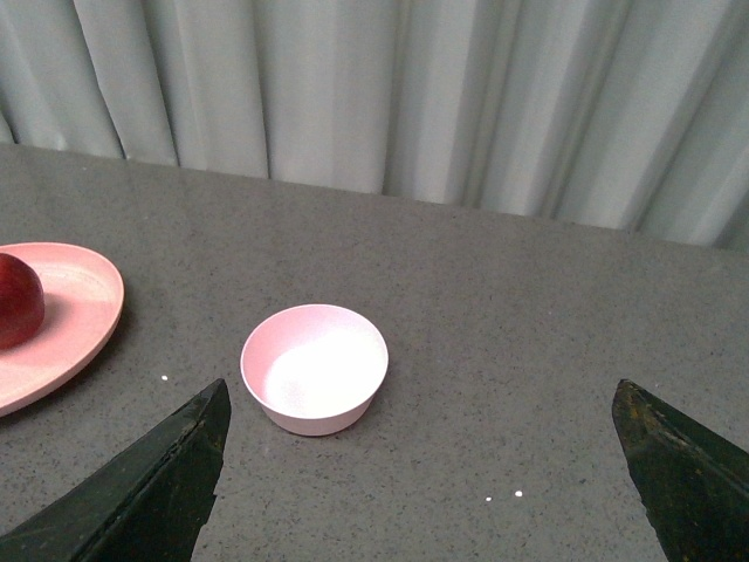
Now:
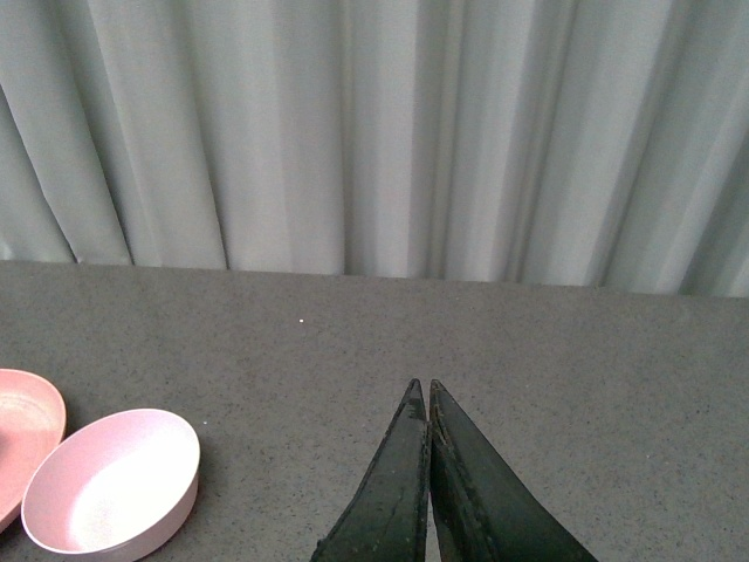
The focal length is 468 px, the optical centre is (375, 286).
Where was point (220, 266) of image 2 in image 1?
[262, 175]
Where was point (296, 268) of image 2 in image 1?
[336, 184]
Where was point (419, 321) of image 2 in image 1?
[452, 244]
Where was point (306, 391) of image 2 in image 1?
[340, 294]
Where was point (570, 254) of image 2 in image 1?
[609, 196]
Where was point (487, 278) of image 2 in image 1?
[522, 212]
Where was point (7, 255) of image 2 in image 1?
[61, 146]
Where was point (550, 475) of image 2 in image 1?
[562, 390]
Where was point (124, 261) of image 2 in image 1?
[171, 162]
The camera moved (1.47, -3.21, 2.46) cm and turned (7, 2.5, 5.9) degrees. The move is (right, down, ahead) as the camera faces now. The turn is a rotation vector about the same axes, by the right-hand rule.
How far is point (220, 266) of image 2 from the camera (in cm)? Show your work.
In image 1: (262, 175)
Lens distortion: small
Corrected for the turn = (262, 175) rotated by (-7, -2.5, -5.9) degrees = (235, 246)
Shift in y = 246 - 266 = -20 px
Pixels from centre = 246 - 286 = -40 px
Depth = (focal length * move down - pixels from centre * move ahead) / shift = (468 * (-3.21) - (-40) * 2.46) / (-20) = (-1502.28 - (-98.4)) / (-20) = -1403.88 / (-20) = 70.2 cm
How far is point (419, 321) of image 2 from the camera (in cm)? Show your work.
In image 1: (452, 244)
Lens distortion: small
Corrected for the turn = (452, 244) rotated by (-7, -2.5, -5.9) degrees = (429, 295)
Shift in y = 295 - 321 = -26 px
Pixels from centre = 295 - 286 = 9 px
Depth = (focal length * move down - pixels from centre * move ahead) / shift = (468 * (-3.21) - 9 * 2.46) / (-26) = (-1502.28 - 22.14) / (-26) = -1524.42 / (-26) = 58.6 cm
